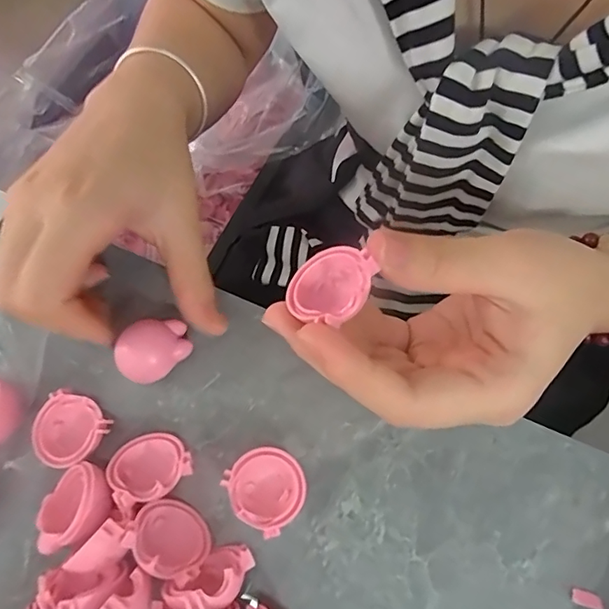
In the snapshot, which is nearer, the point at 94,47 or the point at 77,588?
the point at 77,588

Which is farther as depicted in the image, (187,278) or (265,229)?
(265,229)

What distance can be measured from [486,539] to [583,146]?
0.18m

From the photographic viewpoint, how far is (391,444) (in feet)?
0.68

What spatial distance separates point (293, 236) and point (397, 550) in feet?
0.92

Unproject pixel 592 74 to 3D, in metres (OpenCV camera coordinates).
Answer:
(0.119, -0.095, 0.200)

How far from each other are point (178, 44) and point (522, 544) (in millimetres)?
386

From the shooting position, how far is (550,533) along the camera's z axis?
0.19 meters

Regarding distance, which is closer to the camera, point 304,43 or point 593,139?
point 593,139

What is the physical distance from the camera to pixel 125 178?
0.20 metres

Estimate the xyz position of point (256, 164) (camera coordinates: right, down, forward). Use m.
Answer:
(-0.064, -0.186, 0.645)

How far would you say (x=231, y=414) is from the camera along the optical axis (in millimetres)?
215

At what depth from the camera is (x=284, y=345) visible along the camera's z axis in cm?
22.8

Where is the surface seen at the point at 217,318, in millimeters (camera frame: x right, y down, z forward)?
(-40, 7, 221)

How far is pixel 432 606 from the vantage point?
181 millimetres

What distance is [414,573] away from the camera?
0.19m

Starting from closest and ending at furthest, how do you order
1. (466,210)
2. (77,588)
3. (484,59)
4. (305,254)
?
(77,588) → (484,59) → (466,210) → (305,254)

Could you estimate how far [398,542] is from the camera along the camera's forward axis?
0.19 meters

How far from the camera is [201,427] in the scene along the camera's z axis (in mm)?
213

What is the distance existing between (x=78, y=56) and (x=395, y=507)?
2.599ft

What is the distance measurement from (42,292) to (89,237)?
0.03 m

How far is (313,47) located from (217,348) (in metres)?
0.19

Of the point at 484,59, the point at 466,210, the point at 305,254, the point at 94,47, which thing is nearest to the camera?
the point at 484,59
